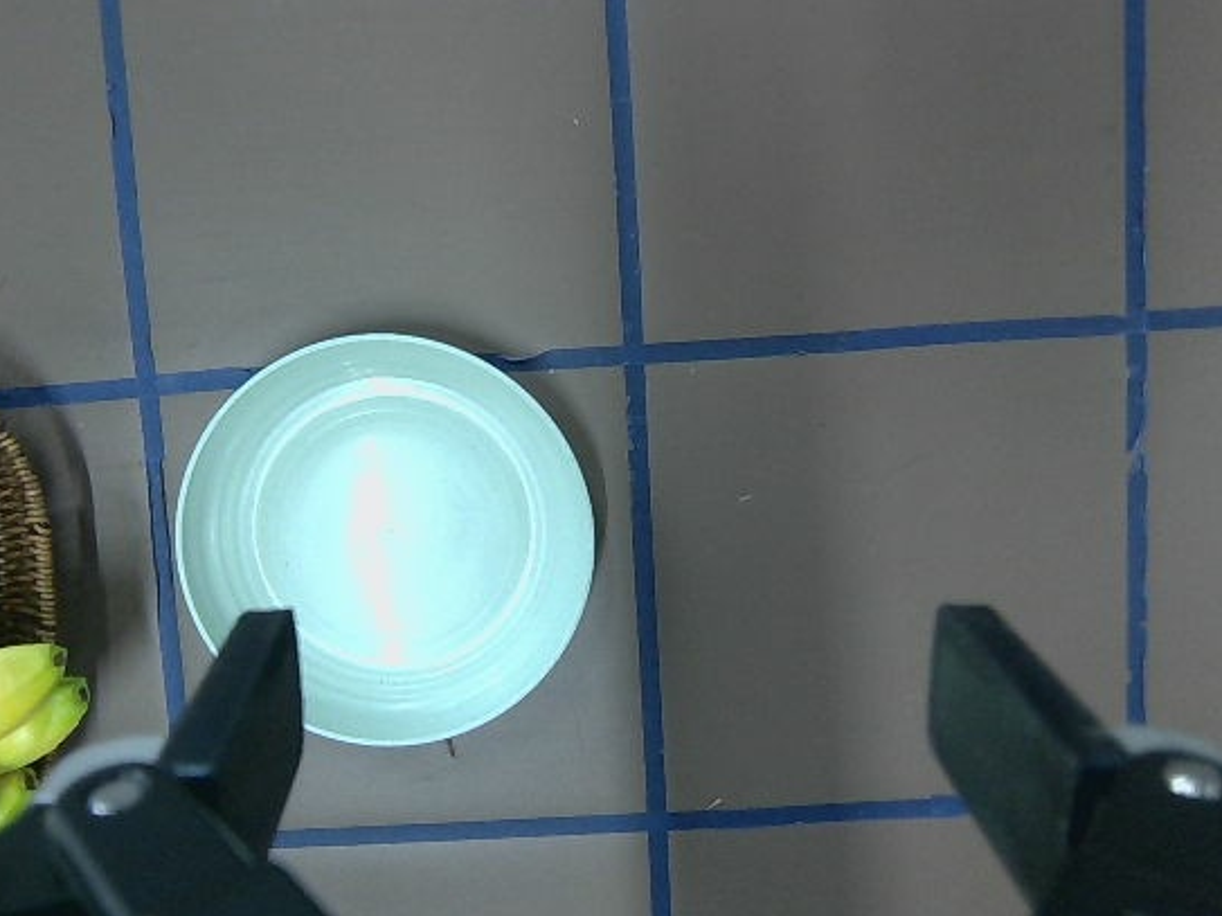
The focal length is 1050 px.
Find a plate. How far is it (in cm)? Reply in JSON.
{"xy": [385, 539], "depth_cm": 51.4}
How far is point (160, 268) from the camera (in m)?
0.510
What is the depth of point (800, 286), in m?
0.503
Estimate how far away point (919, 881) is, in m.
0.529
